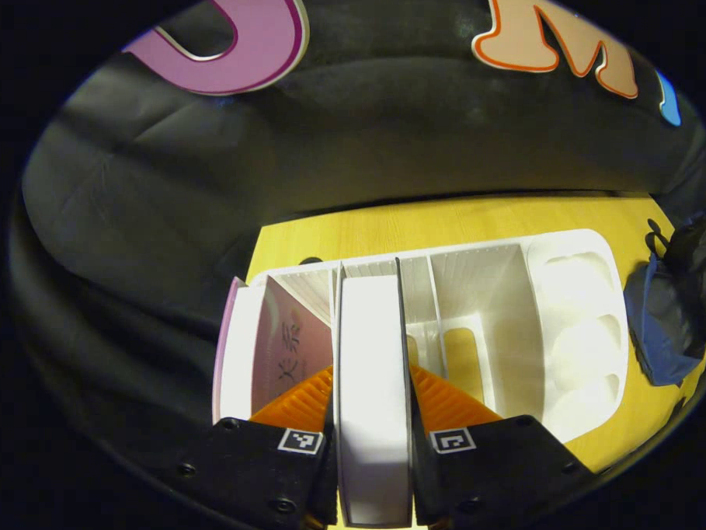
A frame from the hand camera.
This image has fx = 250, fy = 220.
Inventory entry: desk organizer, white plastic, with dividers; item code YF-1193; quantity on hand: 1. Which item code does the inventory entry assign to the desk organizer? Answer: The item code assigned to the desk organizer is YF-1193.
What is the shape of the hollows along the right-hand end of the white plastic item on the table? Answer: The hollows are rounded.
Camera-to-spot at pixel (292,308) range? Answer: about 17.9cm
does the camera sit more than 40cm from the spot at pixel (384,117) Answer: no
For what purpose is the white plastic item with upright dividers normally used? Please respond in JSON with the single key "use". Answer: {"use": "storing and organizing items"}
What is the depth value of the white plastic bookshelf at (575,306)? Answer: about 15.2cm
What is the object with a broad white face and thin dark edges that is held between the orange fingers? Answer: A book
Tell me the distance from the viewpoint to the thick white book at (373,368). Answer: about 11.4cm
